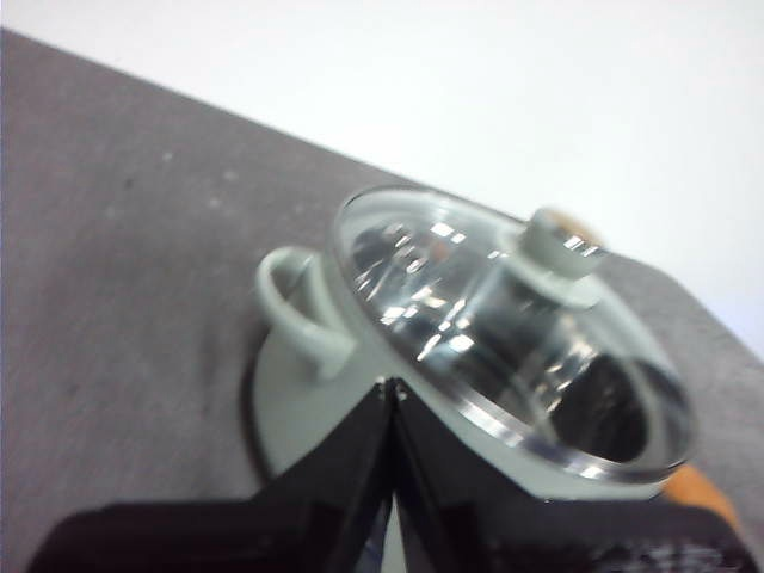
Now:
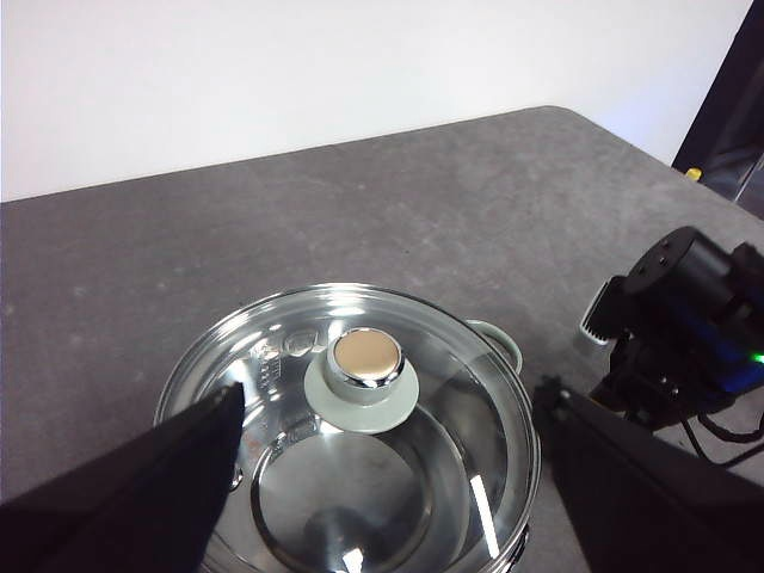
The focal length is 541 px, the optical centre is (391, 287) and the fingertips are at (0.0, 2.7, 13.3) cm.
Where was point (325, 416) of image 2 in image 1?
[512, 258]
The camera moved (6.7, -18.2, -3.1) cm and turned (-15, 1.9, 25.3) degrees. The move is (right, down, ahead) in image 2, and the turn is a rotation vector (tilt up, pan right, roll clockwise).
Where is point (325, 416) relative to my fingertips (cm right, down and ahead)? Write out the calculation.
In image 1: (512, 258)
Lens distortion: small
With the camera's turn undone = (512, 258) rotated by (15, -1.9, -25.3) degrees = (443, 67)
Parallax in y = 67 - 416 = -349 px
Pixels from centre = 67 - 287 = -220 px
Depth = (focal length × move down - pixels from centre × move ahead) / parallax = (541 × (-18.2) - (-220) × (-3.1)) / (-349) = (-9846.2 - 682) / (-349) = -10528.2 / (-349) = 30.2 cm
Right of the camera = (x - centre x) × depth / focal length = (325 - 391) × 30.2 / 541 = -3.7 cm
Down from the camera = (y - centre y) × depth / focal length = (416 - 287) × 30.2 / 541 = 7.2 cm
Offset = (right, down, depth) - fingertips = (-3.7, 7.2, 30.2) - (0.0, 2.7, 13.3) = (-3.7, 4.5, 16.9) cm
If I closed now, would that point be between the fingertips? no
